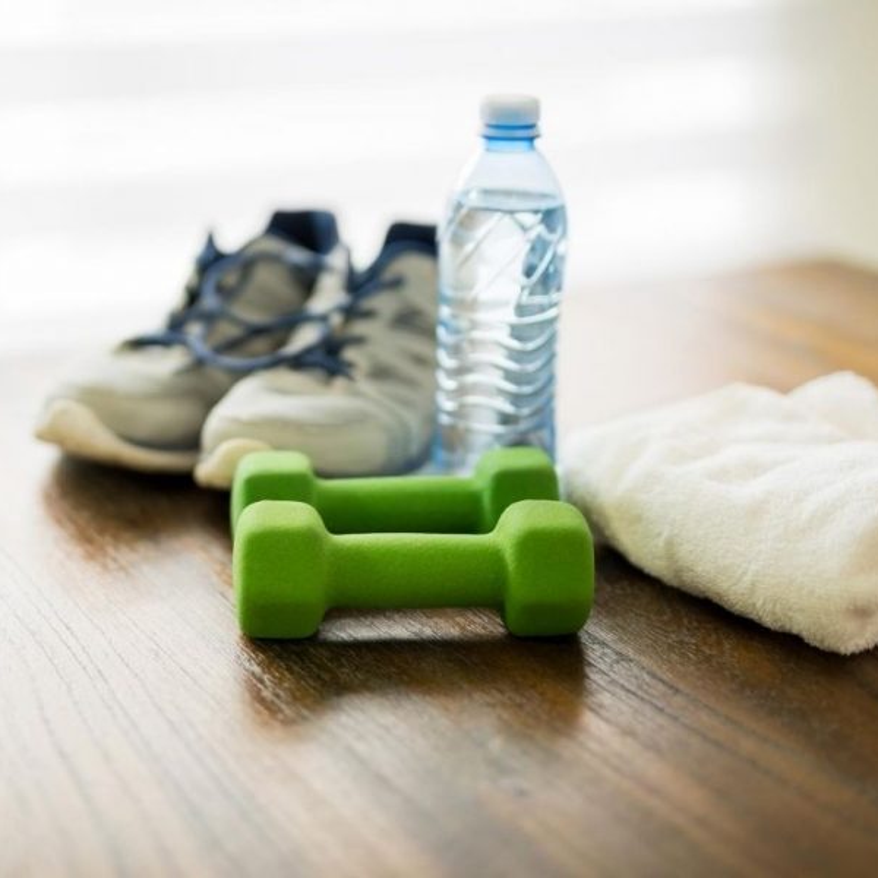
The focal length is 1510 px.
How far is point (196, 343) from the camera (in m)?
1.276
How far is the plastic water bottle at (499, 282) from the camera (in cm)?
120.5
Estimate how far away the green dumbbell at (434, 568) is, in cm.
95.0
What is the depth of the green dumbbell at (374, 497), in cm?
104.7
